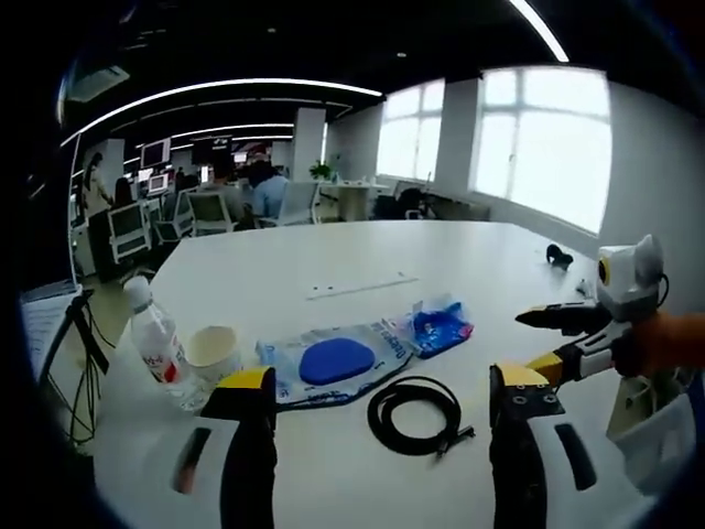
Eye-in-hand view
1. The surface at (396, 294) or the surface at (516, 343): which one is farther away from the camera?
The surface at (396, 294)
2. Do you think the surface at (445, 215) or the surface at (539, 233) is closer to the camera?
The surface at (539, 233)
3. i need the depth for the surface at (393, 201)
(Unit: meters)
About 2.74 metres
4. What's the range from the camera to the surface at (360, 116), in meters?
About 4.59 metres
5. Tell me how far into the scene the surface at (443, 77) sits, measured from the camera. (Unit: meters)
About 2.50 metres
